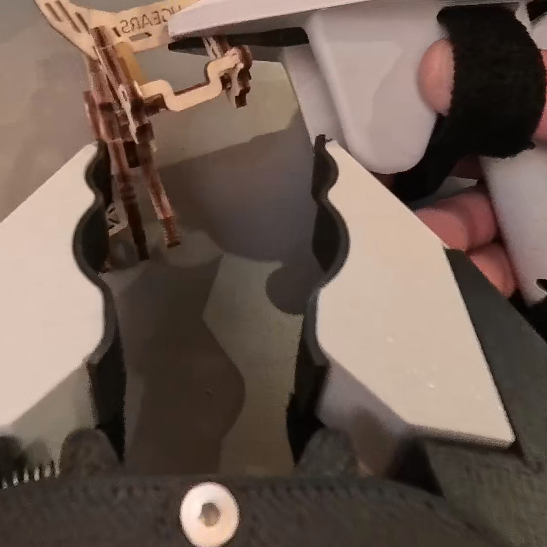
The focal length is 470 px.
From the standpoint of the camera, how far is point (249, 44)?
136 millimetres

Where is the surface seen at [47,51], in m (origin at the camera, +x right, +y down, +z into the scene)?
(-0.089, -0.087, 0.162)

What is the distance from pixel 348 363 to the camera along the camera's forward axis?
0.242ft

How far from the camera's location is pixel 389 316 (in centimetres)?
8.2

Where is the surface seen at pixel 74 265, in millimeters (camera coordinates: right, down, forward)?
(-37, -2, 83)

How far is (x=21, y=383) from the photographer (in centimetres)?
6.6

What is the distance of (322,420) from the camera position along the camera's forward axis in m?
0.081

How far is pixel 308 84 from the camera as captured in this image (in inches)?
5.88

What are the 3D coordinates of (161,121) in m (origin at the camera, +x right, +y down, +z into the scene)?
(-0.044, -0.060, 0.173)

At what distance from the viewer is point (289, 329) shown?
17.3 centimetres

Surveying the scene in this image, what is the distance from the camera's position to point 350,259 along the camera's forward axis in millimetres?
91

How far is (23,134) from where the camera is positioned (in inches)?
6.01
